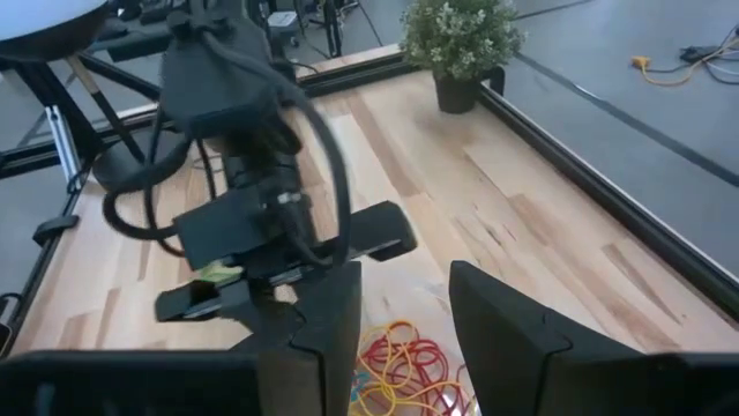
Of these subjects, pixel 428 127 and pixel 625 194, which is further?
pixel 428 127

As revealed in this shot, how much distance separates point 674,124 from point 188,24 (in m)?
2.507

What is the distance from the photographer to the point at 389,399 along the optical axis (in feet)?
1.099

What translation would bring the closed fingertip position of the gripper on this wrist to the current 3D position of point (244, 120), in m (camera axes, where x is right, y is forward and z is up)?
(-0.084, 0.106, 0.071)

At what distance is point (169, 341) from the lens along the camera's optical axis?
16.14 inches

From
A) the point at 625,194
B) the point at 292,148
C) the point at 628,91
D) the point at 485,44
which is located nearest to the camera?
the point at 292,148

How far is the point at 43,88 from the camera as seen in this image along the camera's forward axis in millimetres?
628

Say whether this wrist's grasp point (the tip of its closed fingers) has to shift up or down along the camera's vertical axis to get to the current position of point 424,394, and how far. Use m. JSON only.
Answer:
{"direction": "down", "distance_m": 0.145}

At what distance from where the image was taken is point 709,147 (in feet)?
5.980

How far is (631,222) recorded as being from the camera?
17.41 inches

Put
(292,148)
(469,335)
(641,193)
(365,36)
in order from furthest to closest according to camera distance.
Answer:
(365,36) > (641,193) > (292,148) > (469,335)

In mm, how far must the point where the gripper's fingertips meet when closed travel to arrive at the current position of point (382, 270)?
340

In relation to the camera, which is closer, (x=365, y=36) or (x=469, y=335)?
(x=469, y=335)

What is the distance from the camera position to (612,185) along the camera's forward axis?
475mm

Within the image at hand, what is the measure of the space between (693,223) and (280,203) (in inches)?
73.04

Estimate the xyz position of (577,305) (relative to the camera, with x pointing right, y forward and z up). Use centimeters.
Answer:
(21.4, 38.5, -9.7)

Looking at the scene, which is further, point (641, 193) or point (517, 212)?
point (641, 193)

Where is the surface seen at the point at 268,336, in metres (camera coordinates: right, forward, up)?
(-0.017, 0.064, -0.021)

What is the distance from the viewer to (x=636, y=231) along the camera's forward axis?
43.7 centimetres

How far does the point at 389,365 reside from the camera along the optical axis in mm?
357

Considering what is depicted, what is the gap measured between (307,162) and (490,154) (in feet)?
0.962

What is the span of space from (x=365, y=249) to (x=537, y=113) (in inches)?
90.70

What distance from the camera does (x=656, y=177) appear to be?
171.7 centimetres

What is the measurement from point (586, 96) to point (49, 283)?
8.625 feet

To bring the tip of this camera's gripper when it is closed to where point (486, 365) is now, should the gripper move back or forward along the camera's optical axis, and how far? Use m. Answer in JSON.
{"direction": "back", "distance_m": 0.028}

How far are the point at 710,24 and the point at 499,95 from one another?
3212mm

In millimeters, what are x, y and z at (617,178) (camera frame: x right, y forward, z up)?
(1150, 1739, 154)
